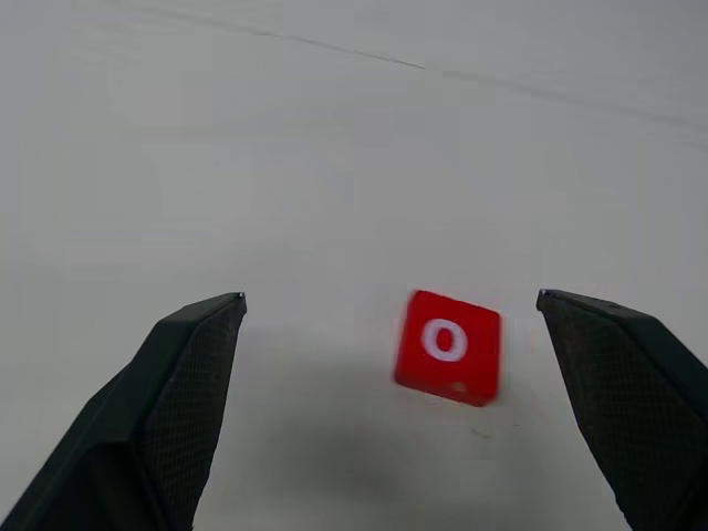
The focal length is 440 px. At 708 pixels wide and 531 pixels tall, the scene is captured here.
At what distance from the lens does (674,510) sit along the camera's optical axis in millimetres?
61

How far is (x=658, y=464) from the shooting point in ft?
0.210

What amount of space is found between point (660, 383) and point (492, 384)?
6.0cm

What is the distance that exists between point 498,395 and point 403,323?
34mm

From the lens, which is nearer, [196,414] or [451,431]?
[196,414]

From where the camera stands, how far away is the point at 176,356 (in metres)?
0.068

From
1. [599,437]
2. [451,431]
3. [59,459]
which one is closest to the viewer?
[59,459]

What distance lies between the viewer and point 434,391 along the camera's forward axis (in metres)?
0.122

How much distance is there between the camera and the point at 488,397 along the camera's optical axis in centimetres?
12.0

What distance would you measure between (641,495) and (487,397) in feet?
0.174

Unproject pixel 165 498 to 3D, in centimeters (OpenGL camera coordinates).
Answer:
(-2.7, -3.4, -6.3)

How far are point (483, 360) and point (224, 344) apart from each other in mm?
75

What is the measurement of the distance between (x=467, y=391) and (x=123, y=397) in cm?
8.9

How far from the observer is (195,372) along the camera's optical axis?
0.073 meters

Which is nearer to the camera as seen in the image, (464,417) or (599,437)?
(599,437)

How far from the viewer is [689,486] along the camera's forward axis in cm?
6.1

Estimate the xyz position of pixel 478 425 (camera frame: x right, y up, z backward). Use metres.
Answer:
(0.036, -0.044, -0.121)

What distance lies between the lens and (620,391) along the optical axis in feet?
0.239

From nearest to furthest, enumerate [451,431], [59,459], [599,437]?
[59,459]
[599,437]
[451,431]

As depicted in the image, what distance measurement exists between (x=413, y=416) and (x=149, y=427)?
0.254ft

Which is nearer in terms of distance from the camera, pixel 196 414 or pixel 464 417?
pixel 196 414

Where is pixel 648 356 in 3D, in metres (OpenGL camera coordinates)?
(0.046, -0.014, -0.067)

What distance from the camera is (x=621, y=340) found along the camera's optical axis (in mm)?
73
